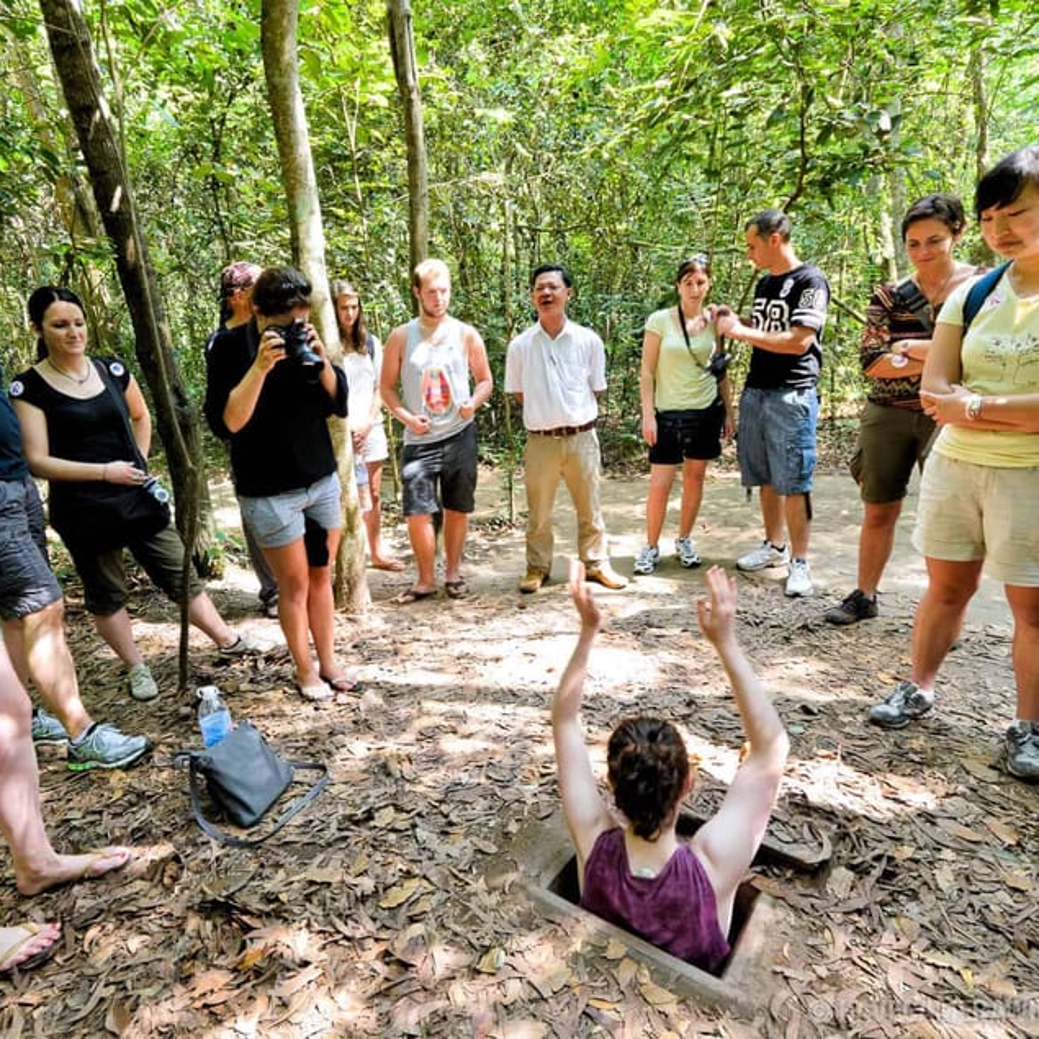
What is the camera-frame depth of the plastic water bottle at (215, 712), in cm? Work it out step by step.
Edges: (206, 685), (219, 743)
Real span across the line of sight ≈ 25.5 cm
Apparent span = √((219 - 206)² + (743 - 685)²) = 59 px
Focal length ≈ 690 px
Distance = focal length · real span / apparent span = 690 · 25.5 / 59 = 298.2 cm
